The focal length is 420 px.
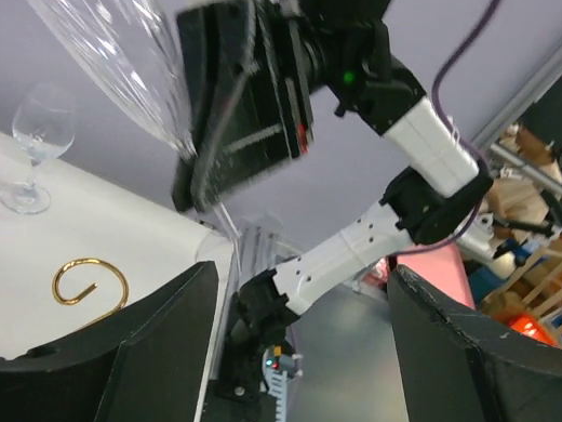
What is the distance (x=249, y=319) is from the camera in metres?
0.598

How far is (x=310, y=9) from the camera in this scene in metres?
0.305

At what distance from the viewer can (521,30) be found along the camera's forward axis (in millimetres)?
661

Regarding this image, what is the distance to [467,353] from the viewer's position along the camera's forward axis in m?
0.076

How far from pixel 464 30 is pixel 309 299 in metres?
0.489

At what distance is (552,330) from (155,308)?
3653 mm

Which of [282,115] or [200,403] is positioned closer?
[282,115]

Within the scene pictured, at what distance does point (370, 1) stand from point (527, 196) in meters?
1.384

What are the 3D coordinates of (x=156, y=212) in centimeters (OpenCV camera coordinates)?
(-23.9, 0.3, 81.8)

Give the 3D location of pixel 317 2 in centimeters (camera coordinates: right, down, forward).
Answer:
(2.6, -14.8, 30.1)

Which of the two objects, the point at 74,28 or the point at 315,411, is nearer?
the point at 74,28

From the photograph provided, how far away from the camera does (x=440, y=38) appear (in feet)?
2.215

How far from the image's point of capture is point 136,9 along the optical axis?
0.182 meters

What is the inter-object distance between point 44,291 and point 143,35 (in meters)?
0.517

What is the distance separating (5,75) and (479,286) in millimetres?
2630

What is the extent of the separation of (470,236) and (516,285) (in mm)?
2170

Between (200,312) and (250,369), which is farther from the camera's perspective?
(250,369)

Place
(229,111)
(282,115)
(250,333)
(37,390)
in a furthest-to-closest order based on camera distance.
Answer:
(250,333)
(282,115)
(229,111)
(37,390)

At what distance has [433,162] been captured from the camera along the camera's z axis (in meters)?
0.466

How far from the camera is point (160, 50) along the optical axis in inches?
7.65

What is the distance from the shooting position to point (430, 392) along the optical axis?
9.8cm

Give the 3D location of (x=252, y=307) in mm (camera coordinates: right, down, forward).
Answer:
(-41, 138, 601)

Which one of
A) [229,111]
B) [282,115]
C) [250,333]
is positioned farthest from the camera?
[250,333]
